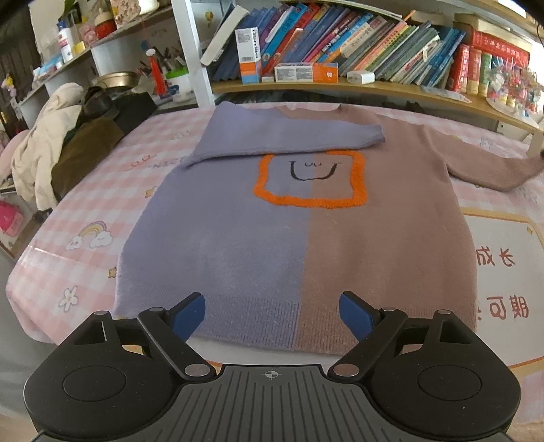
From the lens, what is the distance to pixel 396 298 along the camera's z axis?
189 mm

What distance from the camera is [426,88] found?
44.9 cm

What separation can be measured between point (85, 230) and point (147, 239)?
15.8 centimetres

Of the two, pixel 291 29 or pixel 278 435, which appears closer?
pixel 278 435

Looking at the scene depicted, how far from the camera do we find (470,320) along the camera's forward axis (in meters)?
0.159

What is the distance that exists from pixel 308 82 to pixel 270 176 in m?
0.336

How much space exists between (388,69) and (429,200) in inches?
16.37

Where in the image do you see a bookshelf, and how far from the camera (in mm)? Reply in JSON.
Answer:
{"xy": [374, 58], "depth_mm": 458}

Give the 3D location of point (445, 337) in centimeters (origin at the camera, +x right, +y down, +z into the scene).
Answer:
(6.6, 3.9, 7.5)

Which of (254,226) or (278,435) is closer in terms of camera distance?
(278,435)

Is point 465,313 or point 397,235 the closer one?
point 465,313

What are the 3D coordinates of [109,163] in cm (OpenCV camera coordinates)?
(-35.3, -15.4, 45.1)

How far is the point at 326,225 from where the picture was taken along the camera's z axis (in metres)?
0.251

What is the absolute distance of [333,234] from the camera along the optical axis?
0.797 ft

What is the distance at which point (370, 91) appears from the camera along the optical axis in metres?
0.467

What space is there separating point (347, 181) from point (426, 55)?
0.461 m

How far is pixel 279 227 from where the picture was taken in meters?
0.256

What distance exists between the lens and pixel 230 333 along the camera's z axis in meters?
0.189
